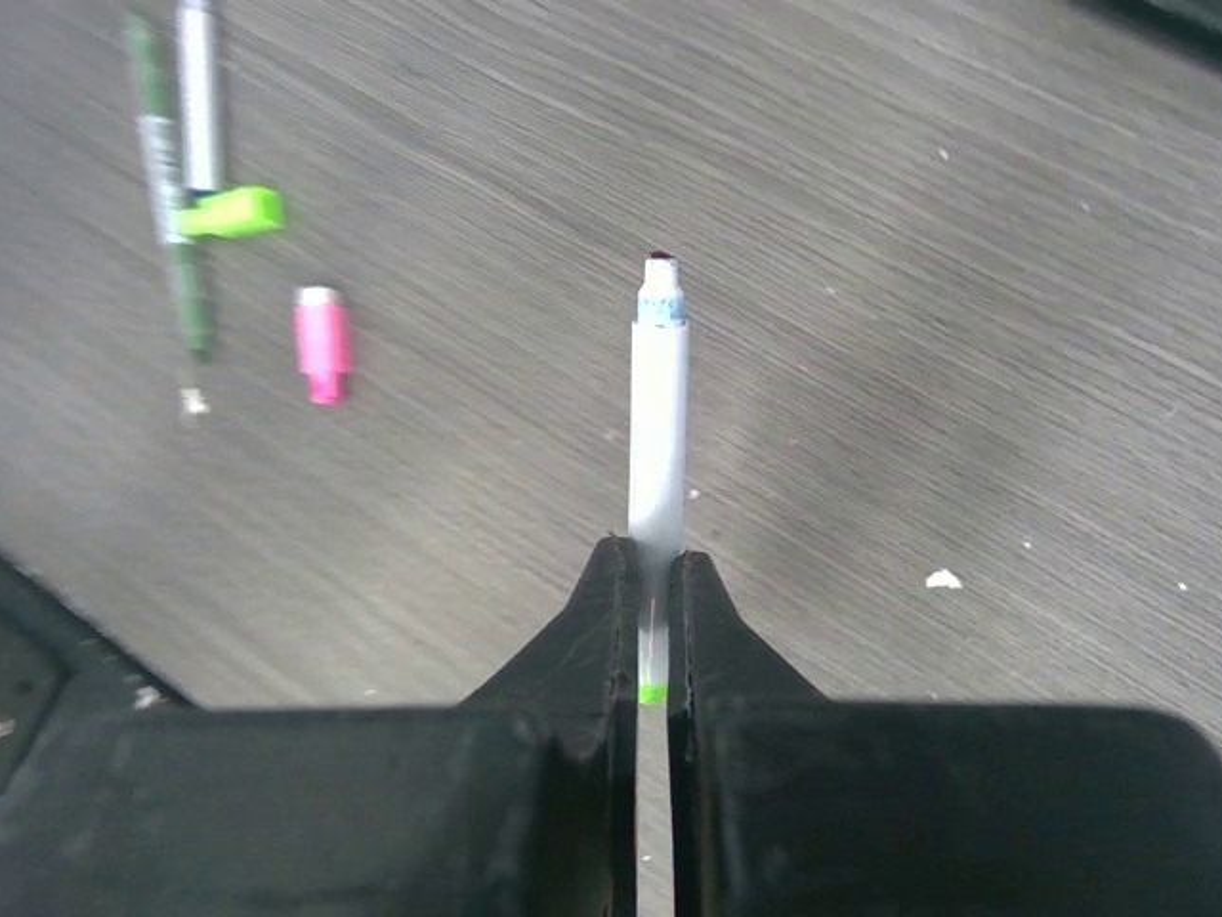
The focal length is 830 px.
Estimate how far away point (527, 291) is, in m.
0.283
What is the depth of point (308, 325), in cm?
28.9
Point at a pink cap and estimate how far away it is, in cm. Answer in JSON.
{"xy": [319, 344], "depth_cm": 28.9}
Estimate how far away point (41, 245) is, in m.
0.326
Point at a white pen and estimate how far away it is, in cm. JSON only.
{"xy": [655, 409], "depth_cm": 13.1}
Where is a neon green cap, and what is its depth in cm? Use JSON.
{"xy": [233, 213], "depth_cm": 29.5}
